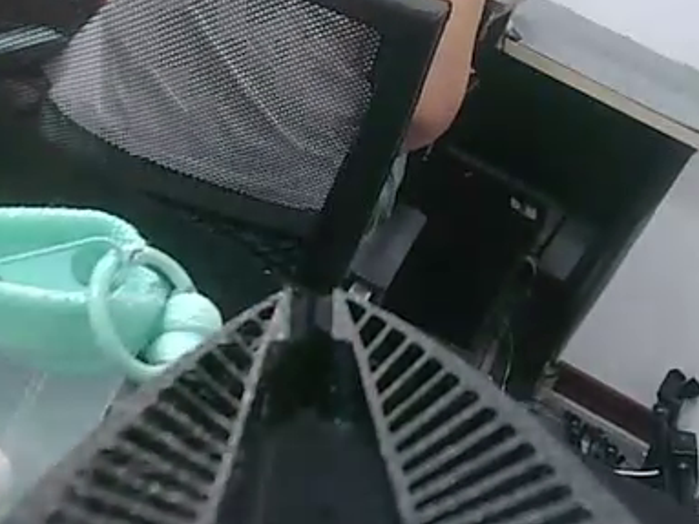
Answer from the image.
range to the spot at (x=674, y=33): 155 centimetres
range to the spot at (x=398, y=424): 11 centimetres
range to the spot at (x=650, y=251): 167 centimetres
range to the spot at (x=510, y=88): 135 centimetres
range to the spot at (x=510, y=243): 146 centimetres
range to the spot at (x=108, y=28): 60 centimetres
